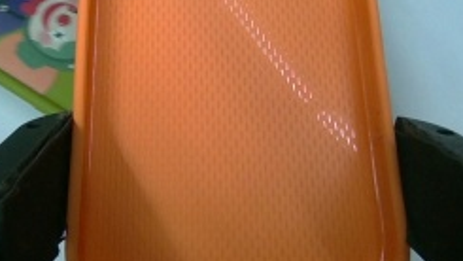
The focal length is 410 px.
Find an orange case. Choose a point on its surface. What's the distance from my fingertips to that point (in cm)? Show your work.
Where the fingertips would meet: pixel (223, 129), depth ≈ 11.2 cm
Orange case: pixel (237, 218), depth ≈ 8.5 cm
Ahead = object depth - fingertip depth = 8.5 - 11.2 = -2.7 cm
Right of the fingertips ≈ 0.1 cm
Down from the fingertips ≈ 1.7 cm
Straight-line distance = √(ahead² + right² + down²) = √((-2.7)² + 0.1² + 1.7²) = 3.2 cm
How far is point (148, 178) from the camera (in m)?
0.09
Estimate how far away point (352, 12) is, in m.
0.10
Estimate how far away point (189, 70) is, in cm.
9.3
